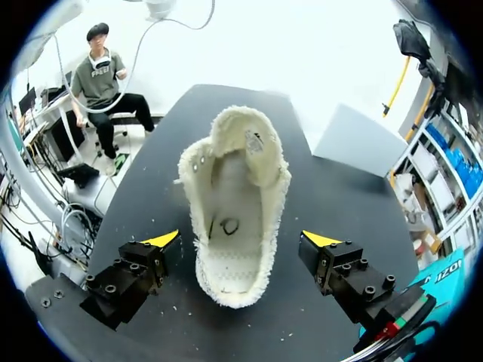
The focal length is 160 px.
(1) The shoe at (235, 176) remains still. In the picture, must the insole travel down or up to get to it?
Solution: up
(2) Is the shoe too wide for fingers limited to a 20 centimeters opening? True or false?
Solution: false
